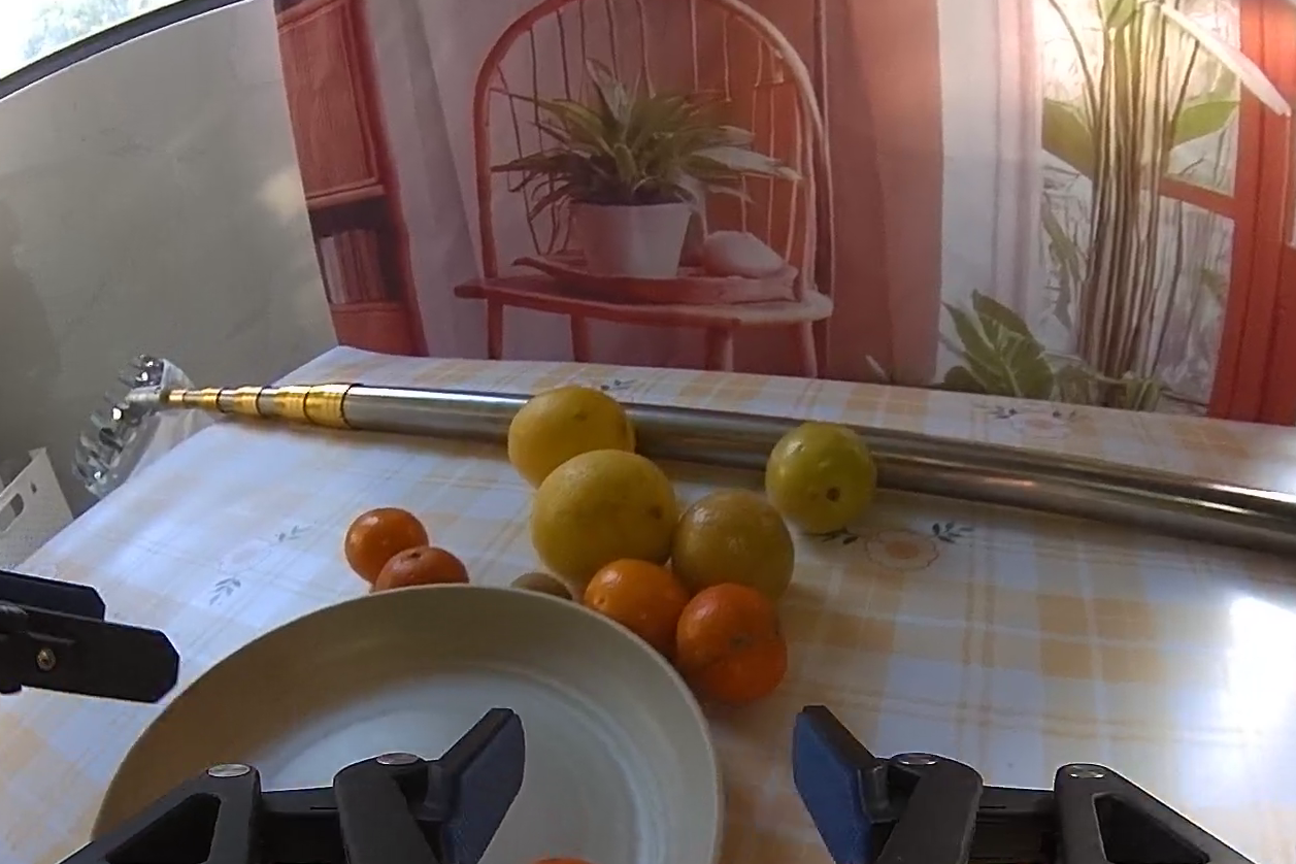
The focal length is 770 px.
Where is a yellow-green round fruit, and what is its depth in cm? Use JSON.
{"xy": [823, 475], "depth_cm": 31.5}
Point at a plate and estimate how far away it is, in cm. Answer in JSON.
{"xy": [398, 670], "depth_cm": 27.0}
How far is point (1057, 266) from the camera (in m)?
0.613
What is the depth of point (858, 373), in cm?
77.5
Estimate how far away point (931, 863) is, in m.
0.071
